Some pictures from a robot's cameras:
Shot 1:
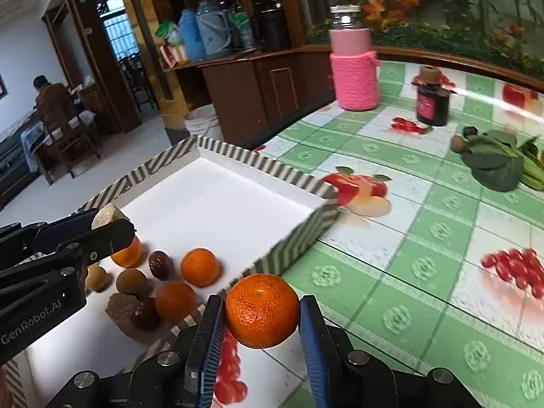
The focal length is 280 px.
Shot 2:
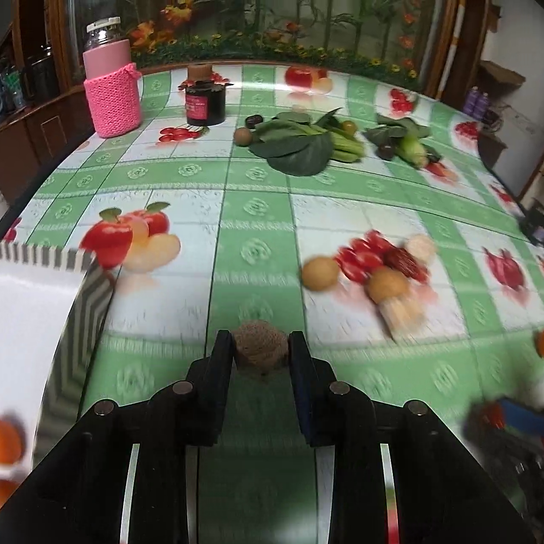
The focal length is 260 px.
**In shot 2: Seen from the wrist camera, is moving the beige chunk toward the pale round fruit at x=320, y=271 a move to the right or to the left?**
left

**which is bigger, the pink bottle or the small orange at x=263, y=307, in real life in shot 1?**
the pink bottle

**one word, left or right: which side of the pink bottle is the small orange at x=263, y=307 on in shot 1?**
left

